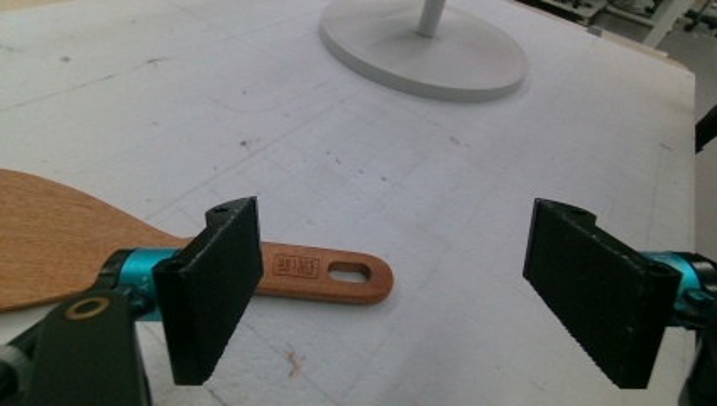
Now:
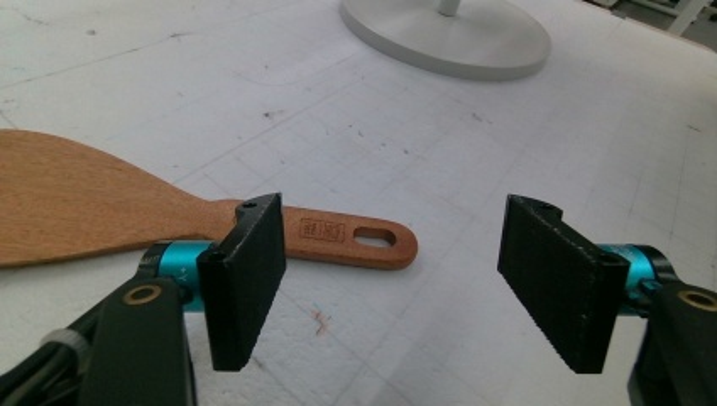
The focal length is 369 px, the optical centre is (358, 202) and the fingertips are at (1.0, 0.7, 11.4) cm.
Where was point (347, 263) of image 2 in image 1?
[321, 299]
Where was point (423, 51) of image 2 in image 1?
[401, 73]
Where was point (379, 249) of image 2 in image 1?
[353, 285]
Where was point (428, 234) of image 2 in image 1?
[404, 265]
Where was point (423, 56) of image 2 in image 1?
[401, 78]
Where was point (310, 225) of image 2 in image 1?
[284, 262]
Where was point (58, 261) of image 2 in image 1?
[20, 308]
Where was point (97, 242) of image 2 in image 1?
[62, 287]
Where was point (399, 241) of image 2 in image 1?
[374, 274]
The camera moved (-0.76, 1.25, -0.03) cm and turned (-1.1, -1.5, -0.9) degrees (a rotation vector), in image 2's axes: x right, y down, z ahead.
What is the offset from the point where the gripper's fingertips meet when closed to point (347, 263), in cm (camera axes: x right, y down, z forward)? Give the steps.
In image 1: (321, 299)
Lens distortion: small
Without the rotation = (321, 299) rotated by (1.1, 1.5, 0.9) degrees = (329, 291)
Disparity in y = 291 - 263 = 28 px
Pixels from centre = 291 - 202 = 89 px
Depth = (focal length * move down - pixels from centre * move ahead) / disparity = (369 * 1.25 - 89 * (-0.03)) / 28 = (461.25 - (-2.67)) / 28 = 463.92 / 28 = 16.6 cm
Right of the camera = (x - centre x) * depth / focal length = (347 - 358) * 16.6 / 369 = -0.5 cm
Down from the camera = (y - centre y) * depth / focal length = (263 - 202) * 16.6 / 369 = 2.7 cm
Offset = (right, down, depth) - fingertips = (-0.5, 2.7, 16.6) - (1.0, 0.7, 11.4) = (-1.5, 2.0, 5.2) cm
Between the fingers? no
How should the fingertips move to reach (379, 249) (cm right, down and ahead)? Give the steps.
In image 1: (353, 285)
Lens distortion: small
Without the rotation = (353, 285) rotated by (1.1, 1.5, 0.9) degrees = (361, 278)
Disparity in y = 278 - 249 = 29 px
Pixels from centre = 278 - 202 = 76 px
Depth = (focal length * move down - pixels from centre * move ahead) / disparity = (369 * 1.25 - 76 * (-0.03)) / 29 = (461.25 - (-2.28)) / 29 = 463.53 / 29 = 16.0 cm
Right of the camera = (x - centre x) * depth / focal length = (379 - 358) * 16.0 / 369 = 0.9 cm
Down from the camera = (y - centre y) * depth / focal length = (249 - 202) * 16.0 / 369 = 2.0 cm
Offset = (right, down, depth) - fingertips = (0.9, 2.0, 16.0) - (1.0, 0.7, 11.4) = (-0.1, 1.3, 4.6) cm
Between the fingers? no
